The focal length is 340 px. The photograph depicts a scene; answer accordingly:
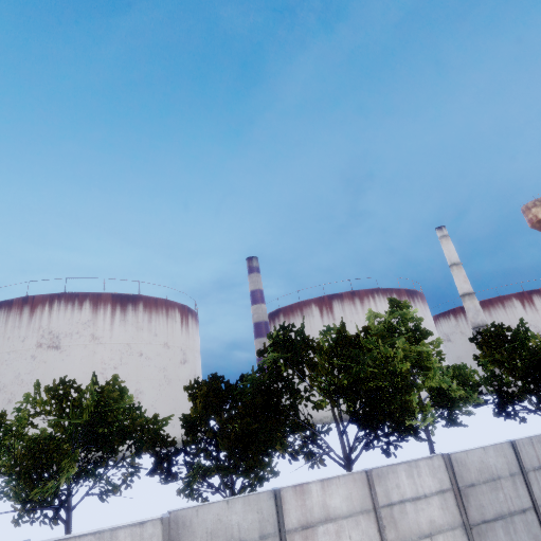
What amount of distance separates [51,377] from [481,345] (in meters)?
66.2

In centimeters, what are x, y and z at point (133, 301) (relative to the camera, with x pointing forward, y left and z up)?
(7149, 2975, -671)

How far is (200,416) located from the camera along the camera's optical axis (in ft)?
43.0

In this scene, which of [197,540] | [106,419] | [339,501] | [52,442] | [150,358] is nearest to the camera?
[197,540]

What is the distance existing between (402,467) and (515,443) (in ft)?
15.1

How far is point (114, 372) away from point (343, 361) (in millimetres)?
62163

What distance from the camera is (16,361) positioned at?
59.9m

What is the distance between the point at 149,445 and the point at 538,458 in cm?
1363

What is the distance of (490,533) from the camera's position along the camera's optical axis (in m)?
11.1

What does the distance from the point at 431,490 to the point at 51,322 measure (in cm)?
7054

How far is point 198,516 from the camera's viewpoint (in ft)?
27.9

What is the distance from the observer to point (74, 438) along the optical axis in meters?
14.1

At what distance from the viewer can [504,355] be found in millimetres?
20481

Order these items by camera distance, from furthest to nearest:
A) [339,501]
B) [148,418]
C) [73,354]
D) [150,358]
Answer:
[150,358] → [73,354] → [148,418] → [339,501]

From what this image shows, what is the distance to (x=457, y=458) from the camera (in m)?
11.6

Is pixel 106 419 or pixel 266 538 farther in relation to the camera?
pixel 106 419

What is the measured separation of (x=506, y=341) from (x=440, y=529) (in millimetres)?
15320

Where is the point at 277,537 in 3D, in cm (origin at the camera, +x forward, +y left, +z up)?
(901, -13, -672)

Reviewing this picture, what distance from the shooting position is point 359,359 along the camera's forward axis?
41.5 ft

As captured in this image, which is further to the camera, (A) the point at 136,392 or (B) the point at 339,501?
(A) the point at 136,392

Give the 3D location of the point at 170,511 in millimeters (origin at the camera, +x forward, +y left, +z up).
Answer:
(8324, 2434, -5788)

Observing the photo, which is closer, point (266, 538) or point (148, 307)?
point (266, 538)

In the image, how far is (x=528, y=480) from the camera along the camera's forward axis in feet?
40.3
